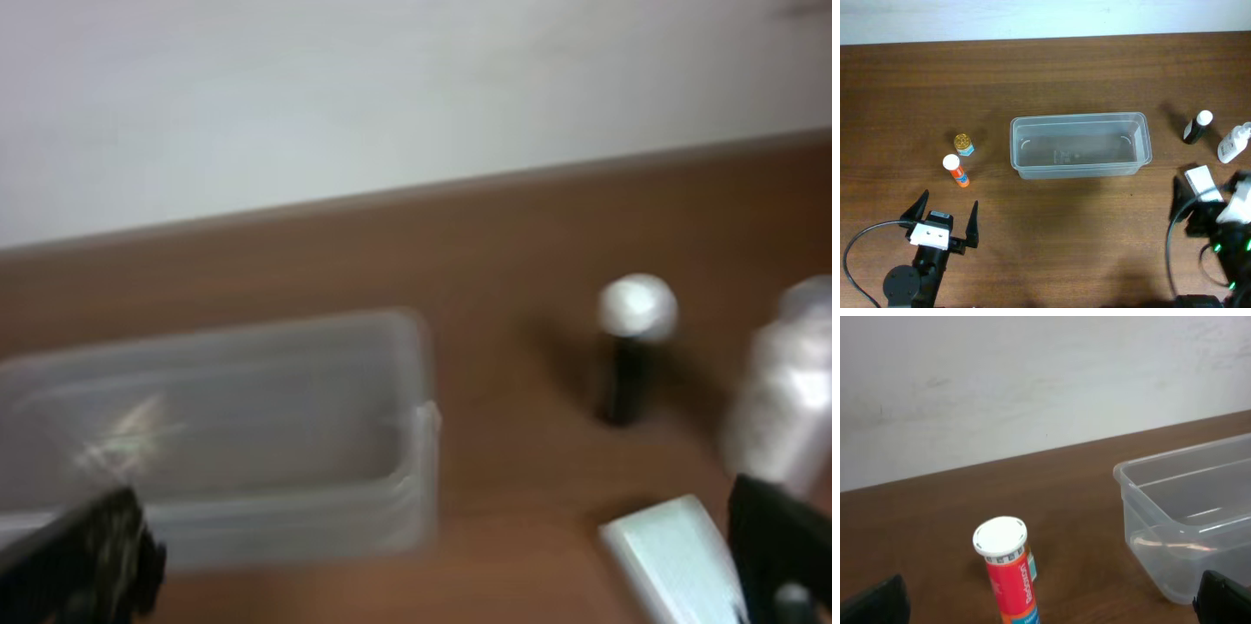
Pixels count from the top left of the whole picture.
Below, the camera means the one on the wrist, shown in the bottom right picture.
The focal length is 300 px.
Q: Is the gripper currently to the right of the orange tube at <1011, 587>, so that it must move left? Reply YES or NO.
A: YES.
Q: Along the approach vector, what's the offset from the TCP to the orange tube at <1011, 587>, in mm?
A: It's 71 mm.
